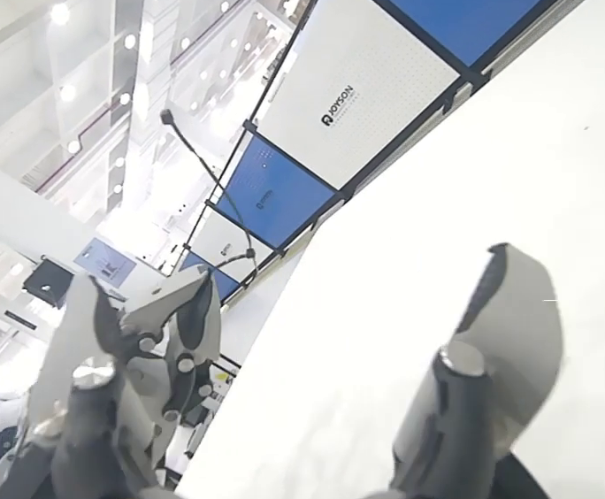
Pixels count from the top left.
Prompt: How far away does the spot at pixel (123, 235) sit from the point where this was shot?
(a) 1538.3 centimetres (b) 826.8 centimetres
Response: b

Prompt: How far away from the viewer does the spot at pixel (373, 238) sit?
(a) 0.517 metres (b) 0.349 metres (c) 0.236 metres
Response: a

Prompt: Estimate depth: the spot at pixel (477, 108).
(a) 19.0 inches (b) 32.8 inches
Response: a

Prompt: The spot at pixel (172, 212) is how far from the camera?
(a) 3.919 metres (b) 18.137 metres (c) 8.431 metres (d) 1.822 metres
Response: c

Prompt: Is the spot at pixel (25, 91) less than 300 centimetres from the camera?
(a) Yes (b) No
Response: b

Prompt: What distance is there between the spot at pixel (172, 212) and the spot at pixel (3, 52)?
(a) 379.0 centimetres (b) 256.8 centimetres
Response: a

